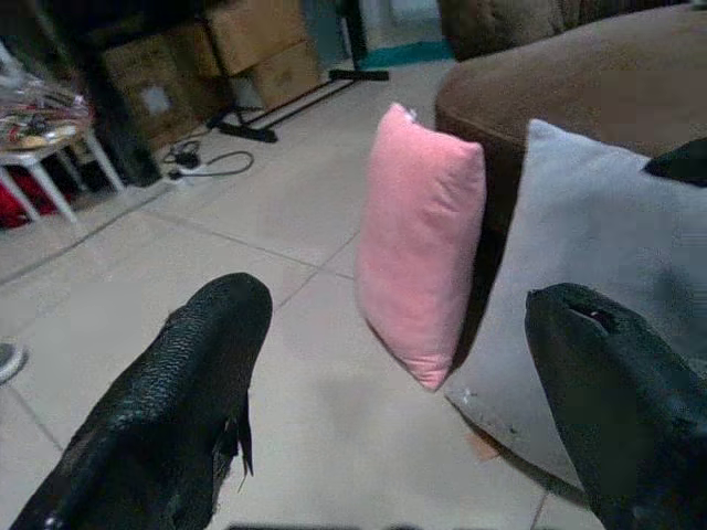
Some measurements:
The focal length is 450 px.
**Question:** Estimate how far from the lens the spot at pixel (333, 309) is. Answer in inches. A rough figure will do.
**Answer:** 35 in

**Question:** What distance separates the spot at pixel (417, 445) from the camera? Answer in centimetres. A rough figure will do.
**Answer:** 64 cm

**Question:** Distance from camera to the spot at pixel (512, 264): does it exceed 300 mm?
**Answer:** Yes

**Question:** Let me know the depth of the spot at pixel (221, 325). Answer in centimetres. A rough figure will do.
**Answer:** 7 cm

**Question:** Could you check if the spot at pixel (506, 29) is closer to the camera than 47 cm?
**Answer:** No

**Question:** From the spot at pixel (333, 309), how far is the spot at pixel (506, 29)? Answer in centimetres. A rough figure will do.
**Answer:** 57 cm

